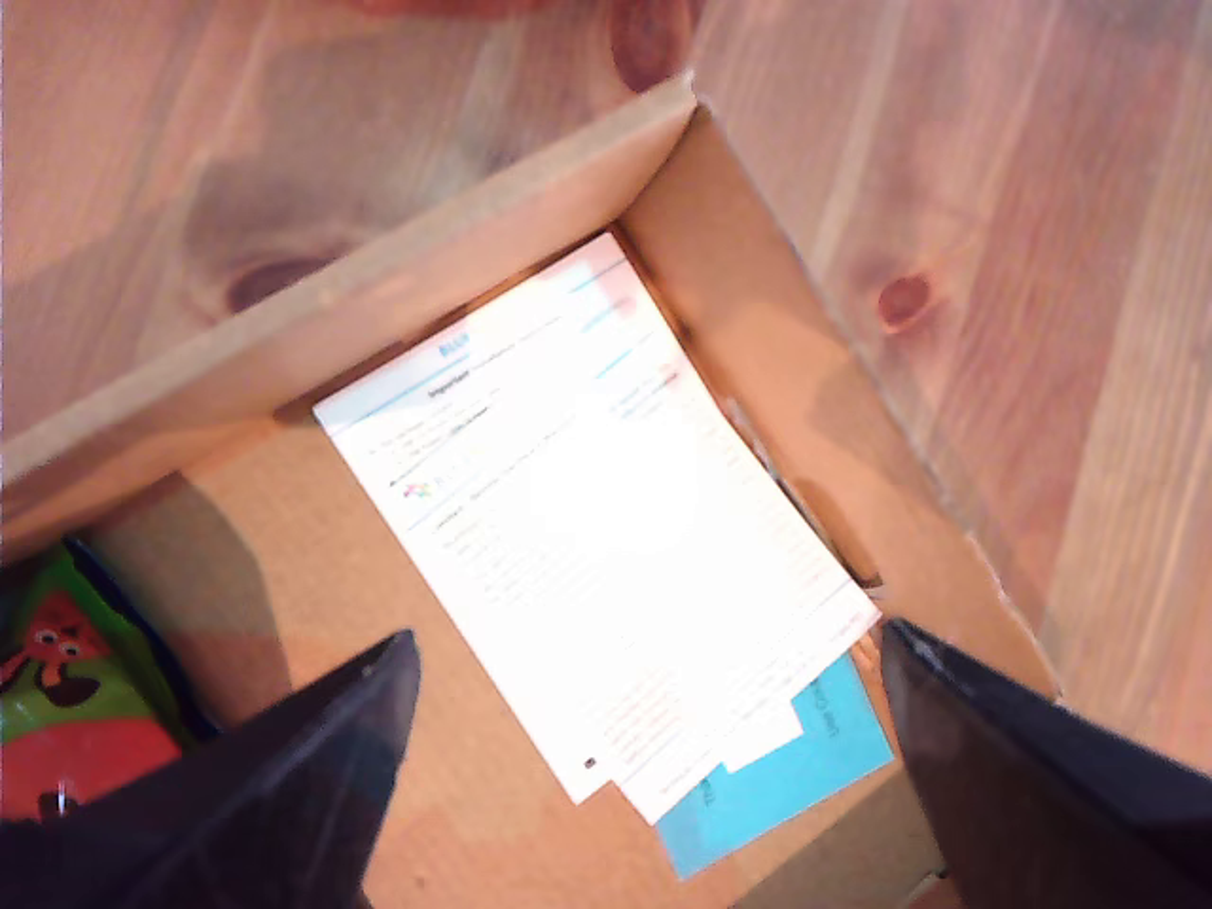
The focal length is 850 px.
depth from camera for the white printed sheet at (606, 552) Roughly 19.4 cm.
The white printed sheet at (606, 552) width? Roughly 7.7 cm.
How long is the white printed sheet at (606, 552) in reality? Roughly 12.1 cm.
